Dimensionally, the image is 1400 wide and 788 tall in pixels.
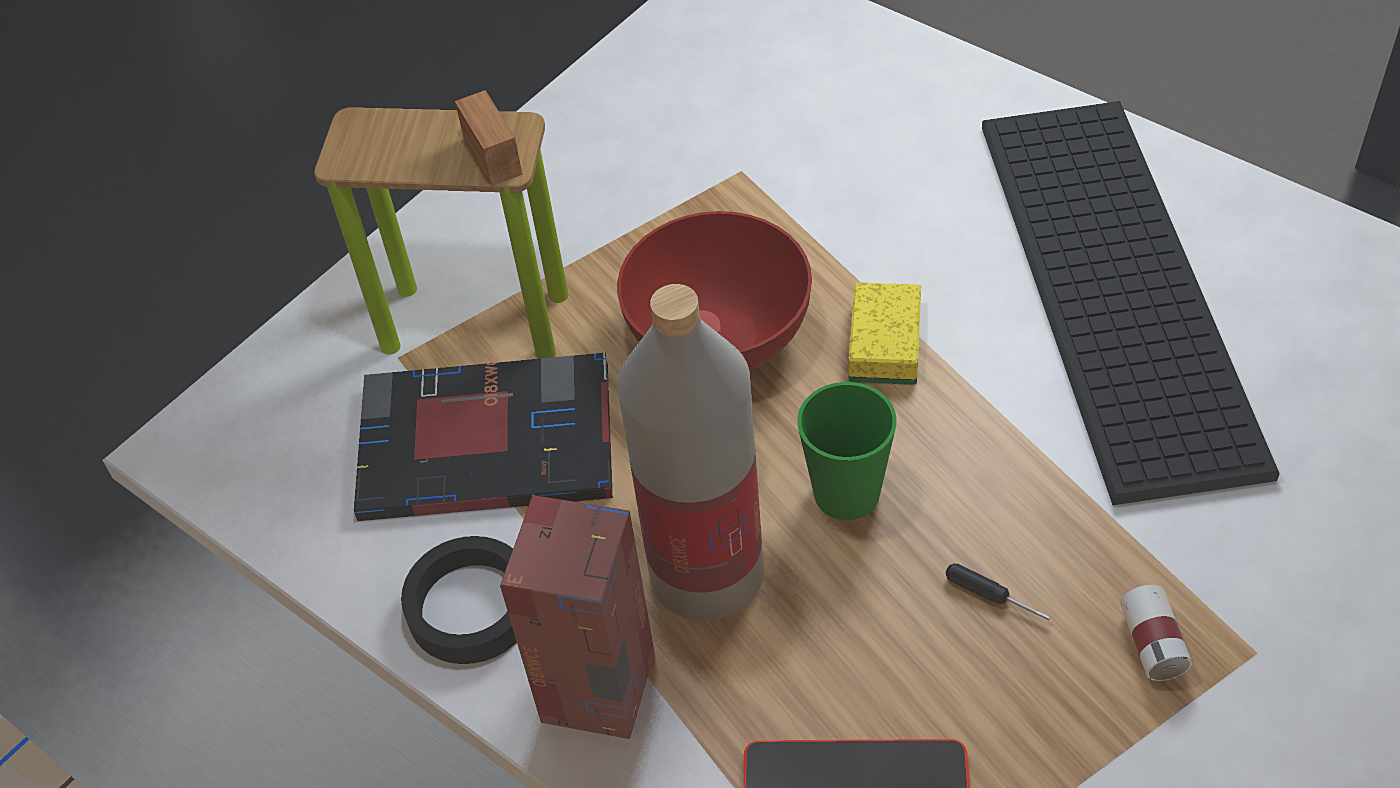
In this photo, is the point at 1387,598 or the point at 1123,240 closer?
the point at 1387,598

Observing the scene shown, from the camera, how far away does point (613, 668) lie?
3.752ft

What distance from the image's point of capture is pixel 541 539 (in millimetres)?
1111

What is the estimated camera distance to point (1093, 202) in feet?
4.92

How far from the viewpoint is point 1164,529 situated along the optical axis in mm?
1304

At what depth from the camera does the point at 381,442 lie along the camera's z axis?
139.0 centimetres

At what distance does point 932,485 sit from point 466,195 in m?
0.53

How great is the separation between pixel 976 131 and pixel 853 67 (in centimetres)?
14.7

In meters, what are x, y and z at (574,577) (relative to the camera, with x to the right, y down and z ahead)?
(-0.080, 0.117, 1.091)

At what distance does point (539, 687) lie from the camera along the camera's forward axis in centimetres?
119.2

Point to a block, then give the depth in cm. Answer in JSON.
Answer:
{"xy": [489, 138], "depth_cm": 126.7}

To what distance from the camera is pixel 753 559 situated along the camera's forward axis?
125.4cm

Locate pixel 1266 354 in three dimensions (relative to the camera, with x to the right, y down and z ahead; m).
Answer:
(0.466, -0.032, 1.403)

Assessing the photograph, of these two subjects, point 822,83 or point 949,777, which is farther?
point 822,83

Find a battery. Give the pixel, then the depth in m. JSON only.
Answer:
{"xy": [1155, 633], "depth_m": 1.212}

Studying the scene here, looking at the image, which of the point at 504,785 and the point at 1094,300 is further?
the point at 504,785

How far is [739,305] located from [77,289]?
1367mm

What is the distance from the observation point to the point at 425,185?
129.9 cm

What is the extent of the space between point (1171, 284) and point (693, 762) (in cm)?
58.0
